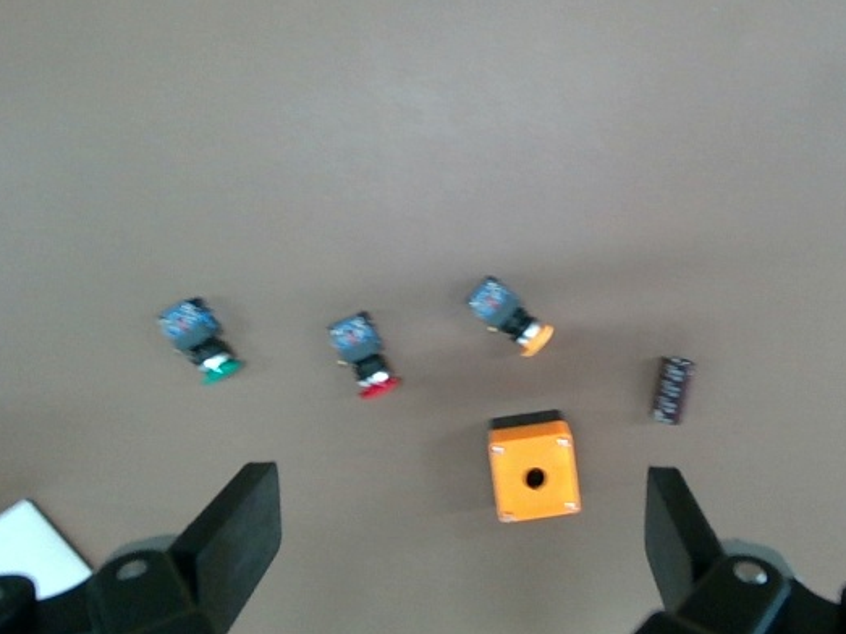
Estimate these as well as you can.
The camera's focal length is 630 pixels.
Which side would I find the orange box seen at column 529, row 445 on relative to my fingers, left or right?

right

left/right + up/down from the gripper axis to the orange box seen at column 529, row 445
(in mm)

right: 32 mm, down: 158 mm

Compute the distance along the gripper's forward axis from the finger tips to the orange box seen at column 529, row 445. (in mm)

384 mm

